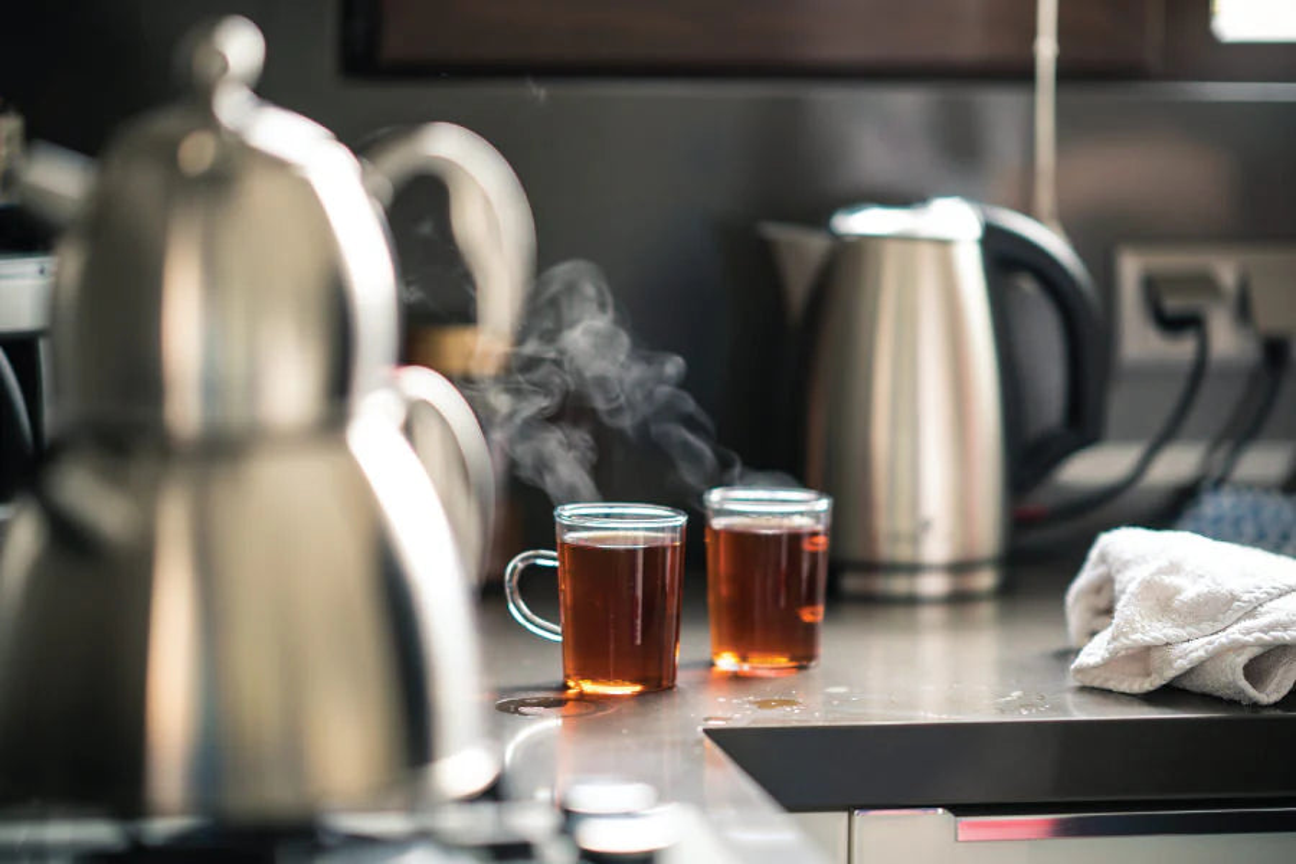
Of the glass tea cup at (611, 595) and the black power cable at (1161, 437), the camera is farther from the black power cable.
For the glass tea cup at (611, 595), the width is 8 cm.
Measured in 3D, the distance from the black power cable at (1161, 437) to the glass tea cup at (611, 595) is 51 cm.
